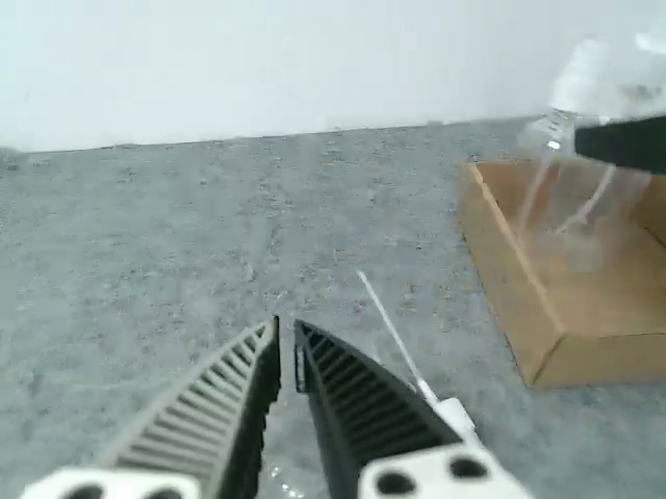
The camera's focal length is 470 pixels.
- What's the straight distance from the surface at (193, 66) over to the surface at (647, 437)?
- roughly 16.8 inches
- what is the distance from camera to the surface at (503, 117) minus the distance to the surface at (647, 437)
- roughly 9.8 inches
- Need to know the nearer one: the surface at (401, 276) or the surface at (193, 66).
- the surface at (401, 276)
- Range to the surface at (352, 122)?
- roughly 18.8 inches
- How distant is the surface at (352, 122) from the surface at (503, 117)?
- roughly 6.4 inches
